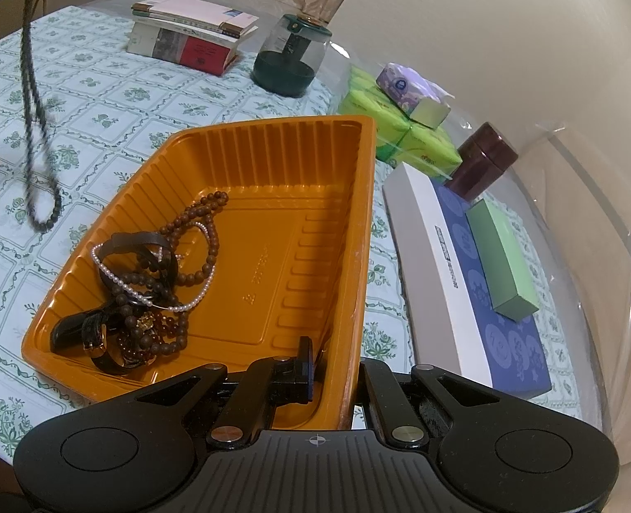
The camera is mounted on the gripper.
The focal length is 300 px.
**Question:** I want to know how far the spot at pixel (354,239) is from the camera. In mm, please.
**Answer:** 138 millimetres.

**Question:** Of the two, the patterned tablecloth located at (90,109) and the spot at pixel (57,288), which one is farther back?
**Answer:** The patterned tablecloth located at (90,109).

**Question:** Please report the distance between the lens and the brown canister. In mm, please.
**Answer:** 546 millimetres.

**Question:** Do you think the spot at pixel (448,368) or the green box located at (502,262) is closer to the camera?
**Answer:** The spot at pixel (448,368).

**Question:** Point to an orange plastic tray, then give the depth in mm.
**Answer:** (276,216), 261 millimetres

